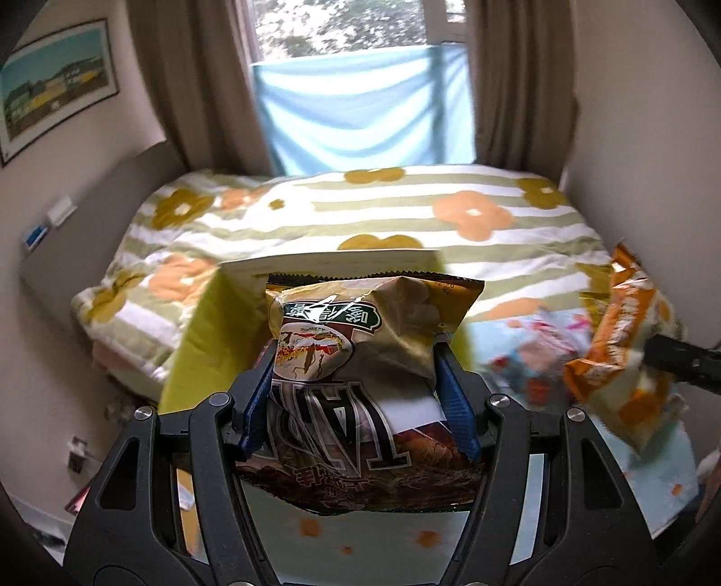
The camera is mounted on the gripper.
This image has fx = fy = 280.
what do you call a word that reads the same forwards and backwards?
a palindrome
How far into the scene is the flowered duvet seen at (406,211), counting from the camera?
92.3 centimeters
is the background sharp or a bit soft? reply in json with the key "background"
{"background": "a bit soft"}
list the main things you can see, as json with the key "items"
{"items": ["snack bags", "open box", "gripper", "bed", "bedding", "curtains", "window", "framed picture", "table"]}
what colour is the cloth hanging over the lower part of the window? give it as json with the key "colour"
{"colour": "light blue"}
